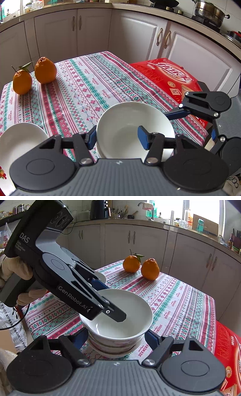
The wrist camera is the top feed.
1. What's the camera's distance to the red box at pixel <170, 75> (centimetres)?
49.2 centimetres from the camera.
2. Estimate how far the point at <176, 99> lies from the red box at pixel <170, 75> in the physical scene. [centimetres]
I'd say 16.4 centimetres.
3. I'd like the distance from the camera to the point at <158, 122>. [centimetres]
17.0 centimetres from the camera.
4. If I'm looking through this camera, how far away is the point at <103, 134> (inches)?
Approximately 5.7 inches.
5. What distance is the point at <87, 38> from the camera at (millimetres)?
Estimated at 955 millimetres.
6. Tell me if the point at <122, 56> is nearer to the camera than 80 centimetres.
no
